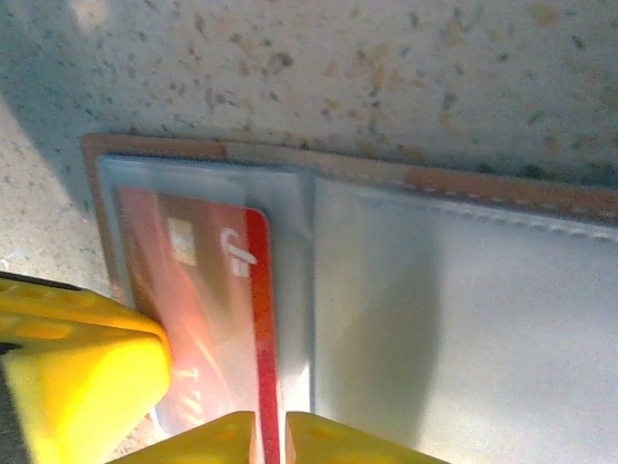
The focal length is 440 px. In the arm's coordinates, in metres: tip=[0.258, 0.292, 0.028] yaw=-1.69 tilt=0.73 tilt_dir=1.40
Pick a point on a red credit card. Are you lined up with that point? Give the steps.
Red credit card: pixel (199, 262)
Where the gripper would land, going straight down: (296, 411)
Offset right in the picture ≈ -0.028 m
Offset up in the picture ≈ 0.030 m
Picture right, in the arm's axes = (cos(yaw), sin(yaw)) = (cos(-1.69), sin(-1.69)) = (-0.119, -0.993)
Picture up, in the arm's axes = (-sin(yaw), cos(yaw)) = (0.993, -0.119)
Move = offset right × picture right + offset up × picture up = -0.028 × (-0.119, -0.993) + 0.030 × (0.993, -0.119) = (0.033, 0.024) m
Goal = tip + move = (0.258, 0.292) + (0.033, 0.024) = (0.291, 0.316) m
Length of the move = √(0.033² + 0.024²) = 0.041 m
Lined up (within 0.02 m)? 0.041 ≥ 0.02, so no
